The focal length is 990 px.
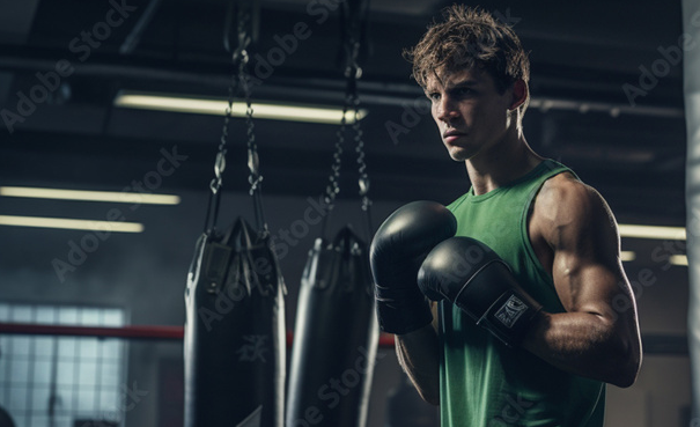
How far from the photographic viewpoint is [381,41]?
7.11 metres

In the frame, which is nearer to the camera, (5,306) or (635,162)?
(635,162)

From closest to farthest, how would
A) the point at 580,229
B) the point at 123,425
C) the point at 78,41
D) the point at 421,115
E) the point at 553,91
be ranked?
the point at 580,229, the point at 553,91, the point at 78,41, the point at 421,115, the point at 123,425

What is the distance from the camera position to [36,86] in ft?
27.7

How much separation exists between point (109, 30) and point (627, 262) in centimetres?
709

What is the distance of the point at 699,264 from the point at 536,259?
1.14 feet

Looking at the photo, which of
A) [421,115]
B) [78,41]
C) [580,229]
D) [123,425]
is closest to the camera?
[580,229]

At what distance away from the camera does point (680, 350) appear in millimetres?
6333

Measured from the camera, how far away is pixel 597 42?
7068 mm

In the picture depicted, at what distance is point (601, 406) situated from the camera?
1.61 m

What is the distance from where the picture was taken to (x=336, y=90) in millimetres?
5434

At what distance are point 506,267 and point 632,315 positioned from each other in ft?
0.68

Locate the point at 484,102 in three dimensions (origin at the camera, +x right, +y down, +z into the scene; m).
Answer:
(0.23, -0.19, 1.69)

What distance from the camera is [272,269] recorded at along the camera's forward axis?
253 cm

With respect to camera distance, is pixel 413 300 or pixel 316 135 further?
pixel 316 135

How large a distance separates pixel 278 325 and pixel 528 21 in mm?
4729

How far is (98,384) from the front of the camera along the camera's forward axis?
1170cm

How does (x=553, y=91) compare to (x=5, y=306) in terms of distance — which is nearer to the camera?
(x=553, y=91)

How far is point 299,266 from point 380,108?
4.11m

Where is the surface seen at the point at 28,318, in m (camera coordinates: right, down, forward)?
(-3.89, 1.28, 12.12)

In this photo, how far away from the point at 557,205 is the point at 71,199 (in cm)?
999

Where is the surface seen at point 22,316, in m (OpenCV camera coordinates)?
(-3.93, 1.24, 12.02)

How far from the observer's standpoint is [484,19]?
1.80 m
